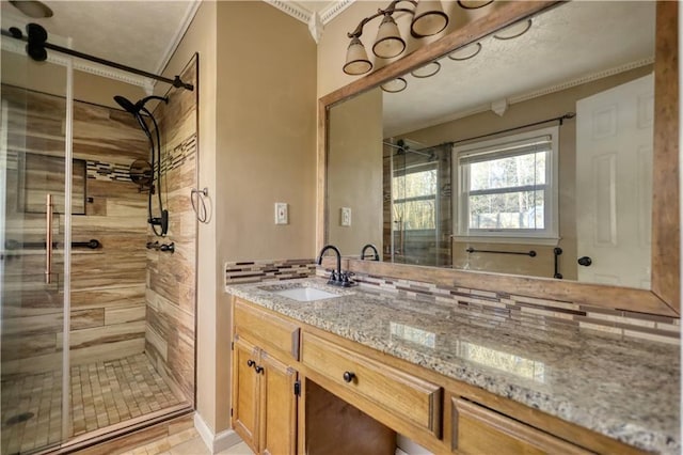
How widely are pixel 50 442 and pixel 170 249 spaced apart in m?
1.23

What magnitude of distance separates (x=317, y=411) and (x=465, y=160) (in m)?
1.26

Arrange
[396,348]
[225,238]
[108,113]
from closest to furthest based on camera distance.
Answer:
[396,348], [225,238], [108,113]

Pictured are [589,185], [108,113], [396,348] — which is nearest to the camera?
[396,348]

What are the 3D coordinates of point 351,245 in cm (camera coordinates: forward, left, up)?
(198, -6, -11)

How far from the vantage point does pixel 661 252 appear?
0.91m

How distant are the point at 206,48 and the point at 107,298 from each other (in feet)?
7.71

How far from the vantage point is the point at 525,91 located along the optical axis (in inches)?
49.8

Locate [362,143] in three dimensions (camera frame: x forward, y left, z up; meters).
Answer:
(2.02, -0.13, 0.53)

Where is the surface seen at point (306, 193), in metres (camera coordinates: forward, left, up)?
(2.12, 0.23, 0.22)

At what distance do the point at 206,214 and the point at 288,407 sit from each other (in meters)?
1.11

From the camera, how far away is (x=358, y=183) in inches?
80.0

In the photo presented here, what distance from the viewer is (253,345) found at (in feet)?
5.14

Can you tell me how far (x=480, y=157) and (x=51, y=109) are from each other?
89.7 inches

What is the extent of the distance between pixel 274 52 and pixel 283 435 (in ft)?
6.76

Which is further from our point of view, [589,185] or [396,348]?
[589,185]

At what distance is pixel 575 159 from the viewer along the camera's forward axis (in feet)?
3.72

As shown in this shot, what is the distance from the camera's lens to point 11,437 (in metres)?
1.55

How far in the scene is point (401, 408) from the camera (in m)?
0.91

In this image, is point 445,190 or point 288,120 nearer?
point 445,190

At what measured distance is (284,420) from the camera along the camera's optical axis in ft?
4.40

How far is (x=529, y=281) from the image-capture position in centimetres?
116
